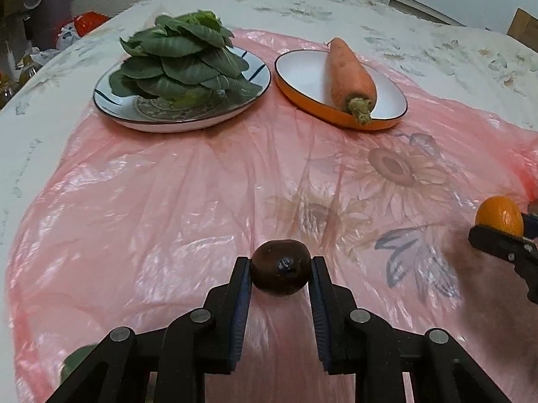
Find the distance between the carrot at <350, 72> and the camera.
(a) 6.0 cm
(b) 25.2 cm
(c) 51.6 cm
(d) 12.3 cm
(b) 25.2 cm
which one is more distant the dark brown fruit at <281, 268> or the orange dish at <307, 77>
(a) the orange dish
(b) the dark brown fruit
(a) the orange dish
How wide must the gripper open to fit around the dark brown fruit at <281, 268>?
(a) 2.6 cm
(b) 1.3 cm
(a) 2.6 cm
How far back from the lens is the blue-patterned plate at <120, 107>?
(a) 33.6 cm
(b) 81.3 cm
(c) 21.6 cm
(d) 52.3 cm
(c) 21.6 cm
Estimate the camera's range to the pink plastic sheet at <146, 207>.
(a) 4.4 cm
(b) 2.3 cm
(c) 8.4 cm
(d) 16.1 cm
(d) 16.1 cm
